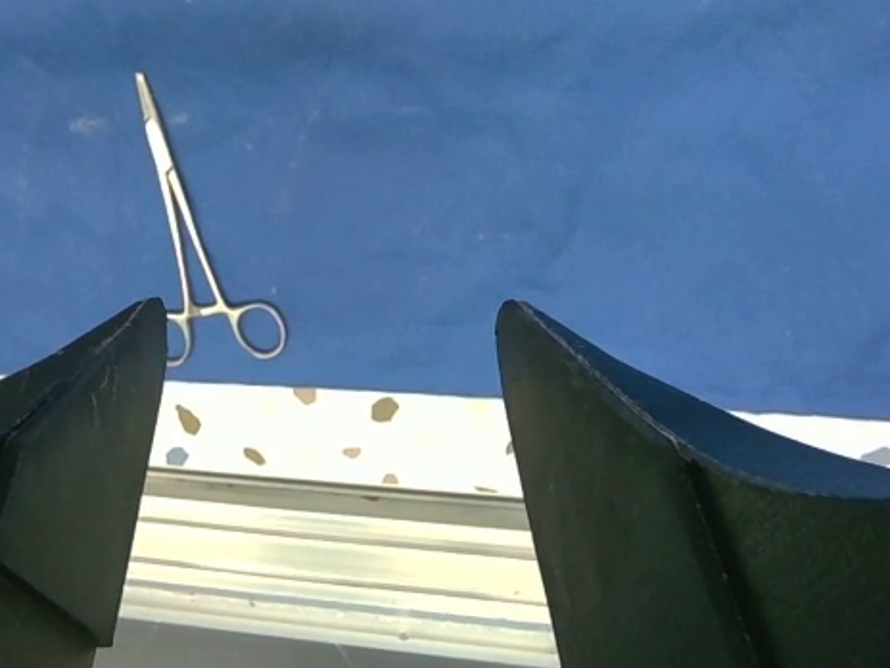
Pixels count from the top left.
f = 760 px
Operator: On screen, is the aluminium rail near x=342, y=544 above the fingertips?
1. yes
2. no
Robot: 2
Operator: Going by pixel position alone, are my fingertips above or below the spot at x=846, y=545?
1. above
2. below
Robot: 1
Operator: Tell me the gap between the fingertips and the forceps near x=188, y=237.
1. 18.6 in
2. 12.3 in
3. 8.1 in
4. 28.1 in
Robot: 3
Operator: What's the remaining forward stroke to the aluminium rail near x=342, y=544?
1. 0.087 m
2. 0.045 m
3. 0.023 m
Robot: 2
